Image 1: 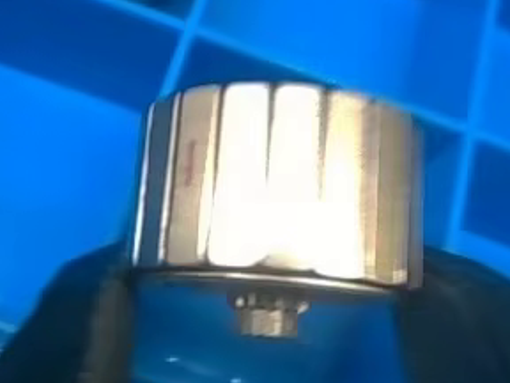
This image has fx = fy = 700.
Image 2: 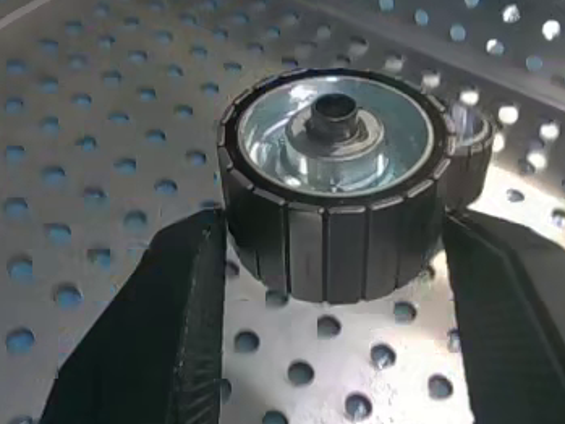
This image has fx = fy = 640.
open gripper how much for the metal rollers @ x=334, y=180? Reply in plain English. The metal rollers @ x=334, y=180 measures 3.5 cm across.
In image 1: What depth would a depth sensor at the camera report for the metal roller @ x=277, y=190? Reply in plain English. In camera coordinates, the metal roller @ x=277, y=190 has a depth of 8.8 cm.
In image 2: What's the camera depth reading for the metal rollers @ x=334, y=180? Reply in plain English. The distance between the lens and the metal rollers @ x=334, y=180 is 9.8 cm.
